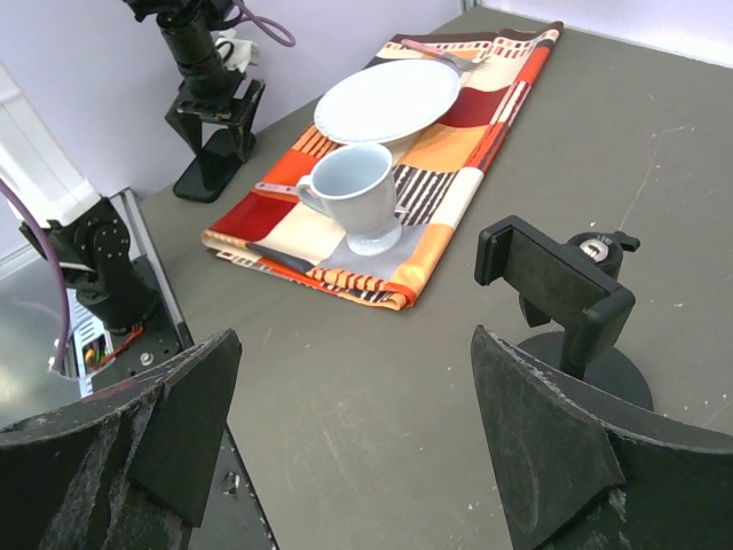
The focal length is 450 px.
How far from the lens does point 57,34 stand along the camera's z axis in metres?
0.592

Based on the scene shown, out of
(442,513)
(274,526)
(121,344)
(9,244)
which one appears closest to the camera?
(442,513)

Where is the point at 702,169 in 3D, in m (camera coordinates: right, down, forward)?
(0.343, -0.112, 0.453)

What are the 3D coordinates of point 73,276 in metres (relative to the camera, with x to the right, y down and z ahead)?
(-0.306, -0.002, 0.466)

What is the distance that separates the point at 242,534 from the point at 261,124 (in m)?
0.665

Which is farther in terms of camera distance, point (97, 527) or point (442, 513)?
point (442, 513)

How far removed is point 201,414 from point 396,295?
0.328m

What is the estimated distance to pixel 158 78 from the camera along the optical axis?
68.1 cm

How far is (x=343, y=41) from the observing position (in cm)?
79.5

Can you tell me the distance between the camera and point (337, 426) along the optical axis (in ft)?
1.266

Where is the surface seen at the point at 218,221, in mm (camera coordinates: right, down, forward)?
(-195, -75, 590)

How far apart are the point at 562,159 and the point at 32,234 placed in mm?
567

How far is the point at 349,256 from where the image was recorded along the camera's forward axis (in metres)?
0.506

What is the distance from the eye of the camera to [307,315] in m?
0.473

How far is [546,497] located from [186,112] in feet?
2.192

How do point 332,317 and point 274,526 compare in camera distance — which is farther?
point 332,317

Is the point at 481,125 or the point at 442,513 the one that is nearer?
the point at 442,513

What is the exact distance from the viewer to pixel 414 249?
0.478 metres

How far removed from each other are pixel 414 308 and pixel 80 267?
339mm

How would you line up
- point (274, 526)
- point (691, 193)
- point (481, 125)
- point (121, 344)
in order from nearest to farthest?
point (274, 526), point (691, 193), point (121, 344), point (481, 125)

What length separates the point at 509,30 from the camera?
0.735m

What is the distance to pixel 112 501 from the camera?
79mm

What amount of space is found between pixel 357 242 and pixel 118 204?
46.2 cm
